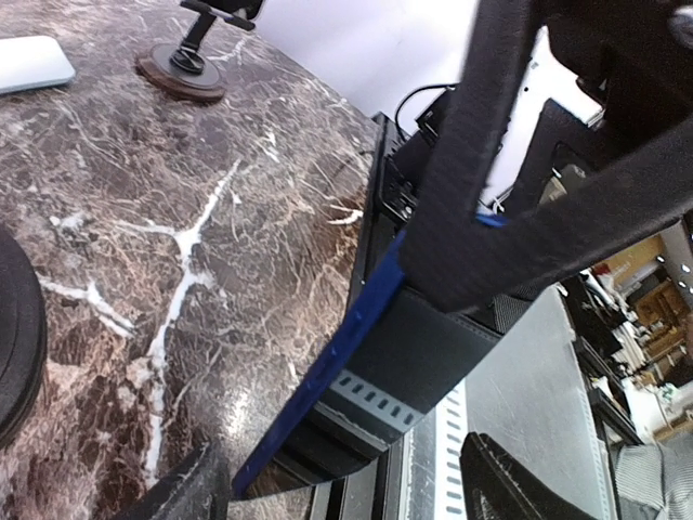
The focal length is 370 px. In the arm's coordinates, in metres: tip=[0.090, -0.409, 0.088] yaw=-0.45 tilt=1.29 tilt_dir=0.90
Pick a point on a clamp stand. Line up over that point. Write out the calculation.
Clamp stand: at (174, 67)
Going straight down, the gripper lands at: (252, 486)
Offset right in the picture ≈ -0.136 m
Offset up in the picture ≈ 0.283 m
Picture right, in the arm's axes = (cos(yaw), sin(yaw)) = (cos(-0.45), sin(-0.45)) = (0.900, -0.435)
Picture up, in the arm's axes = (-sin(yaw), cos(yaw)) = (0.435, 0.900)
Move = offset right × picture right + offset up × picture up = -0.136 × (0.900, -0.435) + 0.283 × (0.435, 0.900) = (0.001, 0.314) m
New position = tip + move = (0.090, -0.409) + (0.001, 0.314) = (0.091, -0.095) m
Length of the move = √(0.001² + 0.314²) = 0.314 m
Lined up to begin with (within 0.02 m)? 0.314 ≥ 0.02, so no
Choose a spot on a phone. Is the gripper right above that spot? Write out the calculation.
Phone: at (41, 73)
Going straight down, the gripper lands at: (252, 486)
Offset right in the picture ≈ -0.208 m
Offset up in the picture ≈ 0.186 m
Picture right, in the arm's axes = (cos(yaw), sin(yaw)) = (cos(-0.45), sin(-0.45)) = (0.900, -0.435)
Picture up, in the arm's axes = (-sin(yaw), cos(yaw)) = (0.435, 0.900)
Move = offset right × picture right + offset up × picture up = -0.208 × (0.900, -0.435) + 0.186 × (0.435, 0.900) = (-0.106, 0.258) m
New position = tip + move = (0.090, -0.409) + (-0.106, 0.258) = (-0.016, -0.151) m
Length of the move = √((-0.106)² + 0.258²) = 0.279 m
Lined up (within 0.02 m)? 0.279 ≥ 0.02, so no
